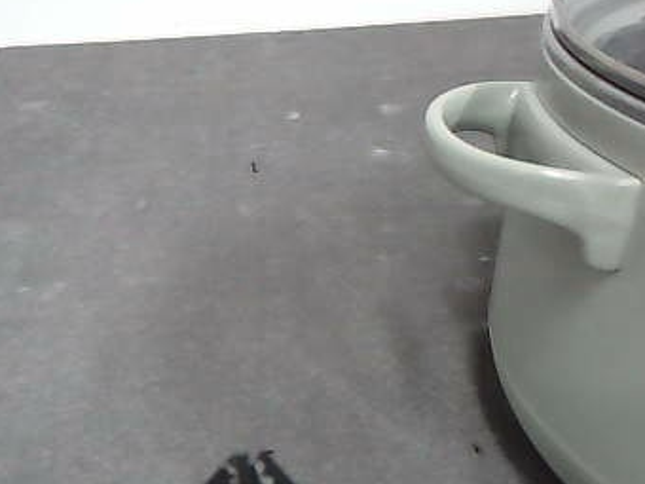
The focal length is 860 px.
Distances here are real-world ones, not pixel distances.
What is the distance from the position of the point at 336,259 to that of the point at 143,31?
1.392ft

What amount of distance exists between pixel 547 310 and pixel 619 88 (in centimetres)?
6.3

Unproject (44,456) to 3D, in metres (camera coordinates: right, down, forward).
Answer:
(-0.099, 0.077, 0.298)

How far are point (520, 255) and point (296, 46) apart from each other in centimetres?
49.2

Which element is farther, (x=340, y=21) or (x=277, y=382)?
(x=340, y=21)

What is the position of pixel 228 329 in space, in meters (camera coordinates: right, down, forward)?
(-0.040, 0.037, 0.366)

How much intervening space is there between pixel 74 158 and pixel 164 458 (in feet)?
0.941

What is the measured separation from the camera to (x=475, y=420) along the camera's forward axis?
0.314 m

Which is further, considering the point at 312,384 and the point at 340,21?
the point at 340,21

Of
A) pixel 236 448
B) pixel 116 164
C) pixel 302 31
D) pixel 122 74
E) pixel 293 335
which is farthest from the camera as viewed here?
pixel 302 31

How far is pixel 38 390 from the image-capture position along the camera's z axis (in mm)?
331

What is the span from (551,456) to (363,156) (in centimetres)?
29.2

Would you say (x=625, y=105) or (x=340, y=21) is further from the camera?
(x=340, y=21)

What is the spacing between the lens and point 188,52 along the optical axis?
72.1 centimetres

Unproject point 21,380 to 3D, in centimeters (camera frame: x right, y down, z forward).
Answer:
(-12.1, 5.6, 33.6)

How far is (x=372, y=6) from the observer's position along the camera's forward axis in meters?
0.770

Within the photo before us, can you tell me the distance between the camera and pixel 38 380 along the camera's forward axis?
33.6 centimetres

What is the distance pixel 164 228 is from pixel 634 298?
282 millimetres

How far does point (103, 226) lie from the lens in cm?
45.2

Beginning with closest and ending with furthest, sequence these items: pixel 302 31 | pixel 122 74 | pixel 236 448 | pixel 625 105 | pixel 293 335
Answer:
pixel 625 105
pixel 236 448
pixel 293 335
pixel 122 74
pixel 302 31

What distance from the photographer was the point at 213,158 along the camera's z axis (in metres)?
0.527

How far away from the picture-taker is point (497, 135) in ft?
0.868

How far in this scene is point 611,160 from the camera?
0.215 metres
